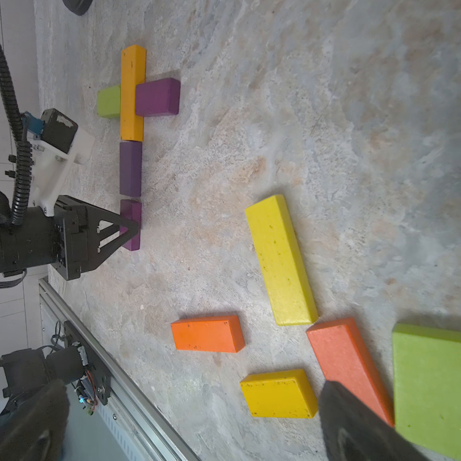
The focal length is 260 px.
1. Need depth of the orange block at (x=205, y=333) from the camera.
Close to 26.2cm.
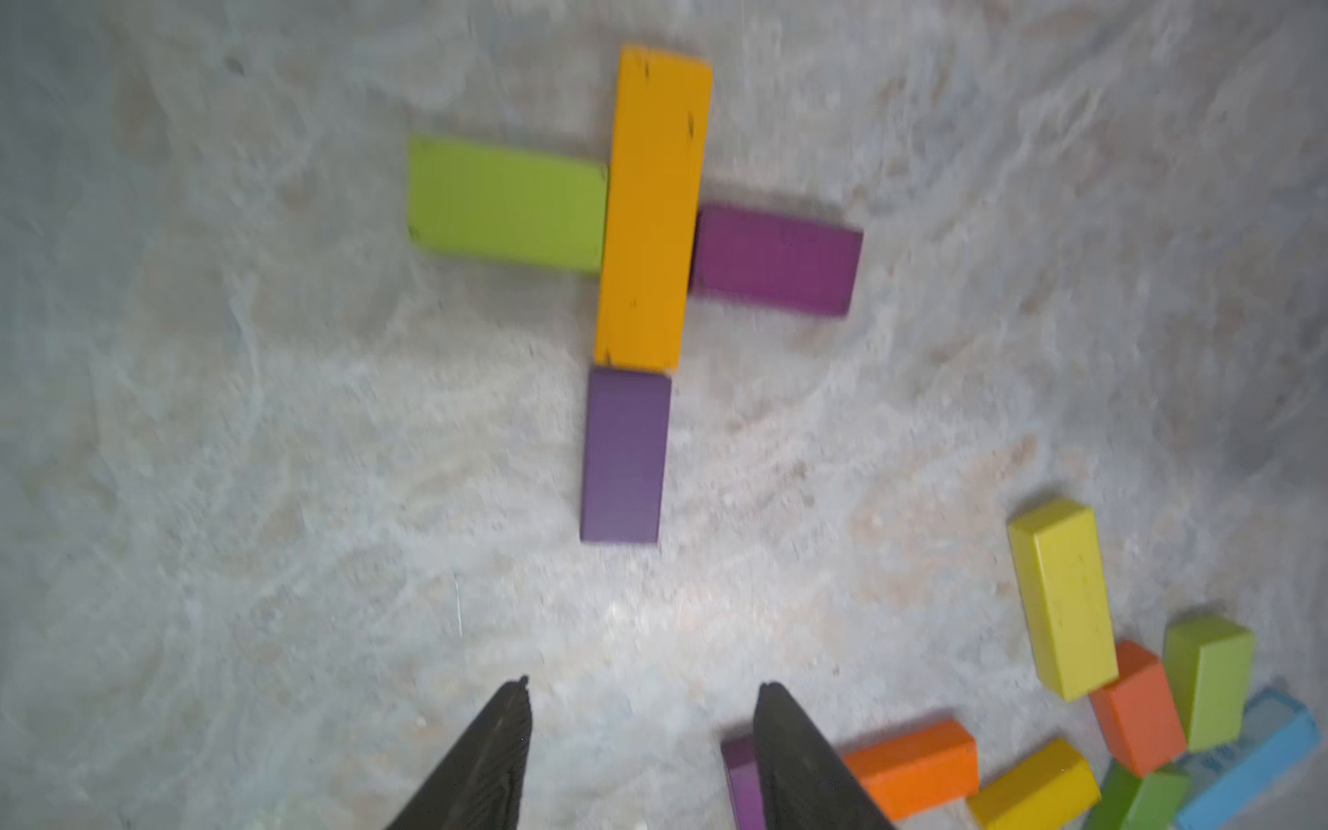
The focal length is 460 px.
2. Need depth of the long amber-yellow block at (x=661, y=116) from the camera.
Close to 14.4cm.
